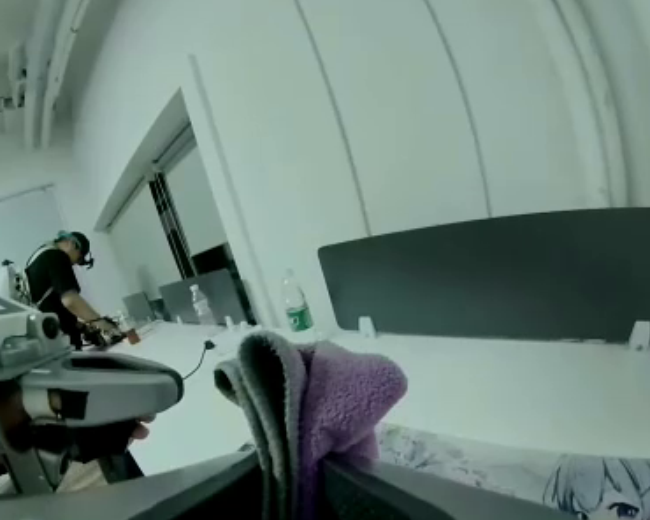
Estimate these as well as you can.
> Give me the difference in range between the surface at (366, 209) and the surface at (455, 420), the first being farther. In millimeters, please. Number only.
394
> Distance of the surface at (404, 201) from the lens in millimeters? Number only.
662
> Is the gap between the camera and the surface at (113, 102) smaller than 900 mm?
no
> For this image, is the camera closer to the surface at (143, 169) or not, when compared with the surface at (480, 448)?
no
